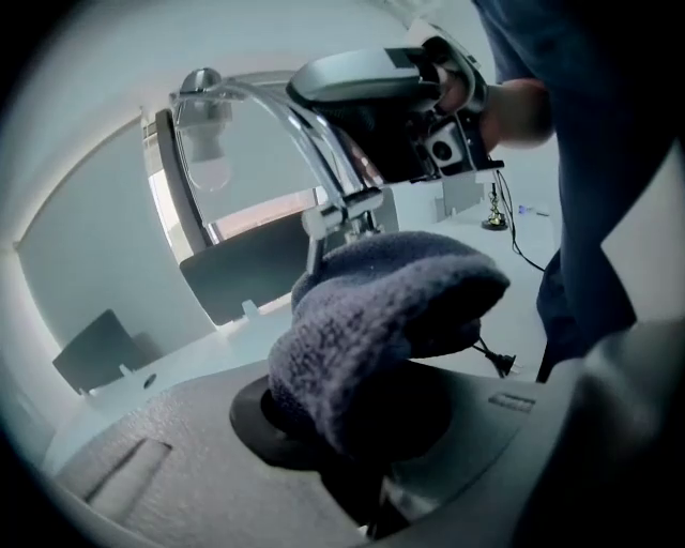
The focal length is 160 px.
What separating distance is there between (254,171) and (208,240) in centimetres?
35.5

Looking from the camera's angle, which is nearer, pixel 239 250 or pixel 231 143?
pixel 239 250

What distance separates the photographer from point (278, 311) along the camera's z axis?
47.2 centimetres

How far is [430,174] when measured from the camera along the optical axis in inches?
5.05

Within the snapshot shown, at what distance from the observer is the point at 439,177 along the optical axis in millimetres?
128

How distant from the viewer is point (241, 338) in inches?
15.57

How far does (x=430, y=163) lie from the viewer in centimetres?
12.2

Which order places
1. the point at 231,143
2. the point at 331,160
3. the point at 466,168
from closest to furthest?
the point at 466,168
the point at 231,143
the point at 331,160

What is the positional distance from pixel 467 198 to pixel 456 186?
0.176m

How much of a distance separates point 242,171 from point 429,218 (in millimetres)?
1006

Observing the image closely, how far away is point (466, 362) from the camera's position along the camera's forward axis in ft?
0.642

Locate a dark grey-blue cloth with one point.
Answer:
(375,316)

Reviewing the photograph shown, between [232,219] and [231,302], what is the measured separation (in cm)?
51.1

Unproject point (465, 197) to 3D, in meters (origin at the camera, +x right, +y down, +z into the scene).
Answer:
(0.855, -0.526, 0.900)

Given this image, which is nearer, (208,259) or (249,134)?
(208,259)

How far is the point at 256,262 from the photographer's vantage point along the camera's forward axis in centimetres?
45.0

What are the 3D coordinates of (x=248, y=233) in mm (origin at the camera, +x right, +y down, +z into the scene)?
(-268, -113, 422)

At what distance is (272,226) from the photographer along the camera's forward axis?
1.480ft
